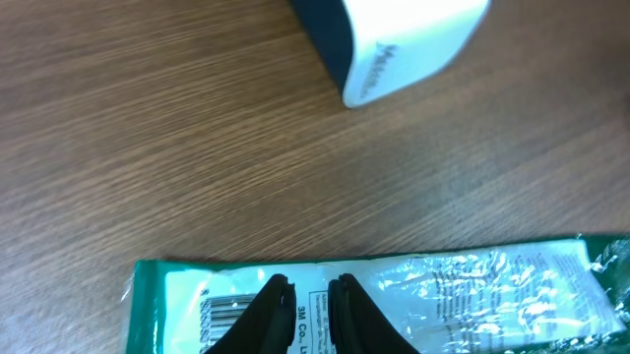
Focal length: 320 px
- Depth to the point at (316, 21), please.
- 17.7 cm
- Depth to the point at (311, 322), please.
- 14.4 cm
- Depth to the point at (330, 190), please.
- 17.8 cm
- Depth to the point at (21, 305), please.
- 13.4 cm
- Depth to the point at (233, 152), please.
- 17.1 cm
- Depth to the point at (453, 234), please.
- 18.7 cm
